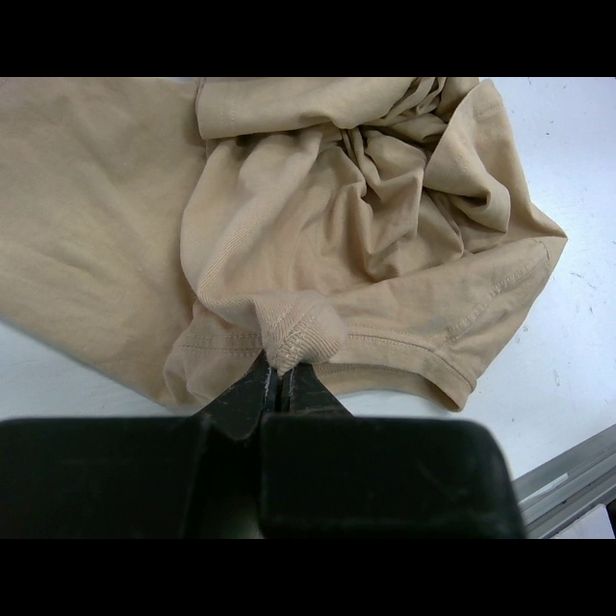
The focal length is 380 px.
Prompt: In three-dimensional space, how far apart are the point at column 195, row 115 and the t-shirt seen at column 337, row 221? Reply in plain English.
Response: Going straight from the point at column 195, row 115 to the t-shirt seen at column 337, row 221 covers 0.119 m.

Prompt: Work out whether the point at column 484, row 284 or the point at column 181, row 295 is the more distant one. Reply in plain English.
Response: Looking at the point at column 484, row 284 and the point at column 181, row 295, the one further back is the point at column 484, row 284.

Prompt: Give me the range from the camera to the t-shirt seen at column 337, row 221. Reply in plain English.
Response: The range from the camera to the t-shirt seen at column 337, row 221 is 0.262 m.

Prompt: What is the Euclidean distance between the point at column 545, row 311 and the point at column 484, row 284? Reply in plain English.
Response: The direct distance between the point at column 545, row 311 and the point at column 484, row 284 works out to 0.126 m.

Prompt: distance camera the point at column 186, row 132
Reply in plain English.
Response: The camera sees the point at column 186, row 132 at a depth of 0.246 m.

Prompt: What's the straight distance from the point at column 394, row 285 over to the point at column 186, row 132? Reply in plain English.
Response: Straight-line distance, the point at column 394, row 285 to the point at column 186, row 132: 0.170 m.

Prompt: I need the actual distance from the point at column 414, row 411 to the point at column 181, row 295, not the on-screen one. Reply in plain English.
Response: The distance separating the point at column 414, row 411 and the point at column 181, row 295 is roughly 0.176 m.

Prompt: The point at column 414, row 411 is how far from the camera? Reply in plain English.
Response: The photo places the point at column 414, row 411 at a depth of 0.267 m.

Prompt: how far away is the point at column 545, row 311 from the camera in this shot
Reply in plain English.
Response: The depth at the point at column 545, row 311 is 0.342 m.

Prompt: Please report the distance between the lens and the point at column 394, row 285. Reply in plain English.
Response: In this image, the depth of the point at column 394, row 285 is roughly 0.253 m.

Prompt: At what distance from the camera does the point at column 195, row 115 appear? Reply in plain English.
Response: The point at column 195, row 115 has a depth from the camera of 0.252 m.

